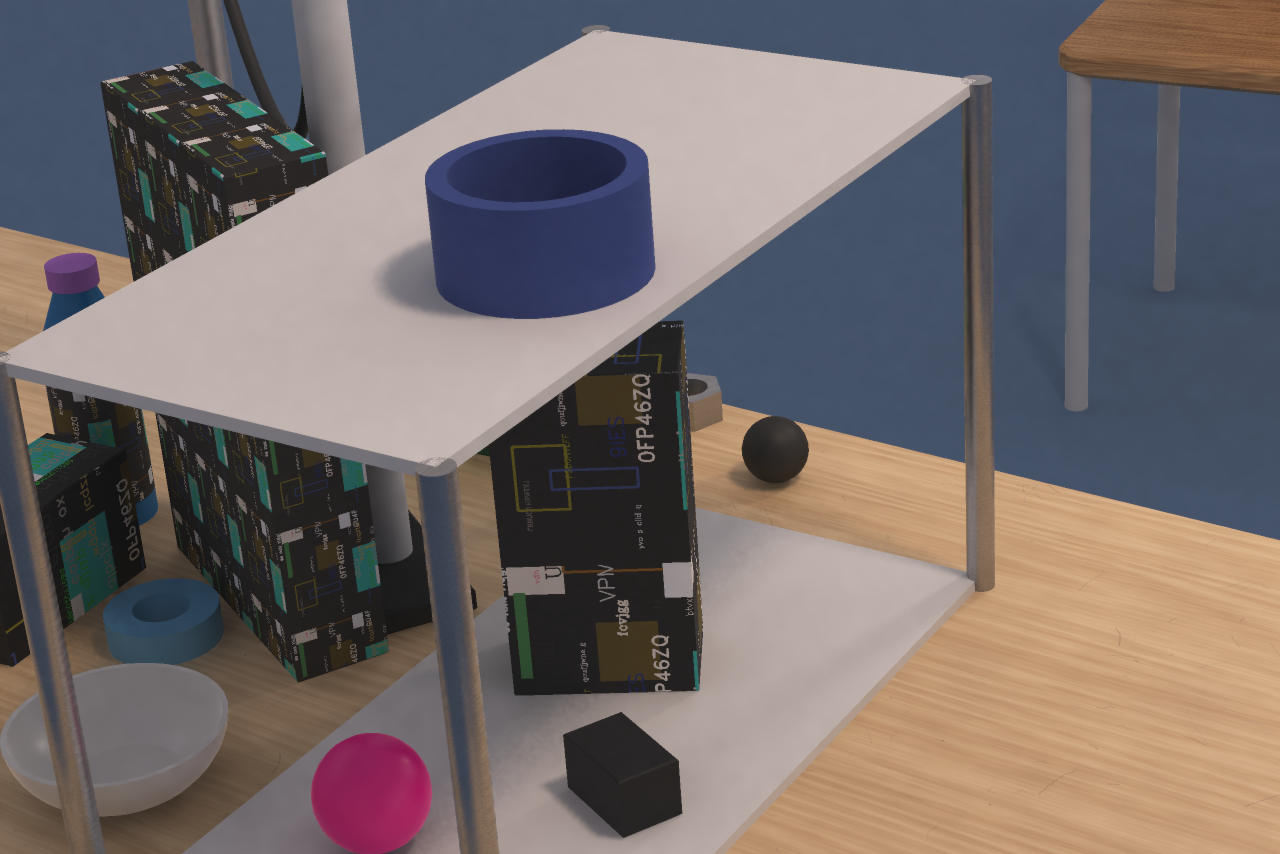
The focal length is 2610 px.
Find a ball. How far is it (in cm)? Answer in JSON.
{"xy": [775, 449], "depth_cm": 152.6}
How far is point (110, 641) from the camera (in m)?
1.42
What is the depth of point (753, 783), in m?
1.26
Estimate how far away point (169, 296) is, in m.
1.12
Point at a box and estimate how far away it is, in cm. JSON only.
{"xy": [604, 529], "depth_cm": 129.9}
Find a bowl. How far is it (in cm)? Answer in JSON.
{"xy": [126, 735], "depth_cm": 133.6}
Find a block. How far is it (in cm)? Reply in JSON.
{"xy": [623, 774], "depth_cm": 121.9}
